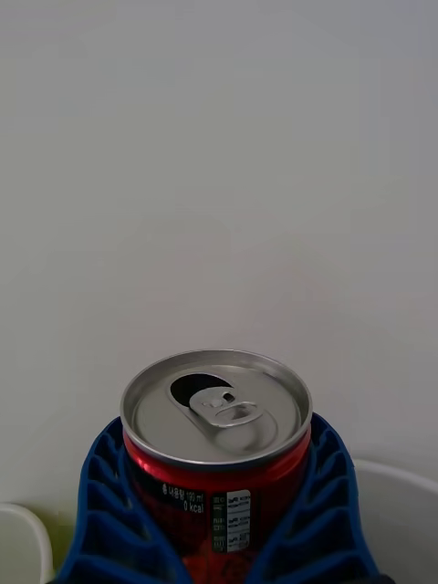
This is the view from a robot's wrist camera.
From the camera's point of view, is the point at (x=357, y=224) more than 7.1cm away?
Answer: Yes.
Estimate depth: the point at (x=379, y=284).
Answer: 17.2cm.
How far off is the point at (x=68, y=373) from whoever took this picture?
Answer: 20.9cm.
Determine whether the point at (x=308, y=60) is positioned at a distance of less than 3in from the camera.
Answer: No.
